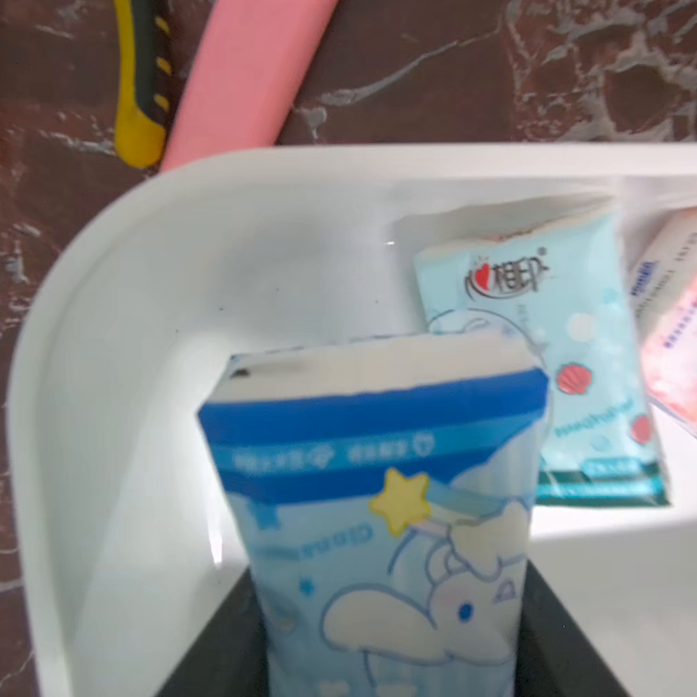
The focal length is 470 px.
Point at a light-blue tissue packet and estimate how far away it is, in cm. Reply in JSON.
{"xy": [371, 444], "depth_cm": 6.5}
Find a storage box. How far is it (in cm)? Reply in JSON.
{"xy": [35, 363], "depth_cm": 8.4}
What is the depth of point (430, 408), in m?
0.066
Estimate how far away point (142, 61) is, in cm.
12.2
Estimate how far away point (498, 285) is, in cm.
12.4
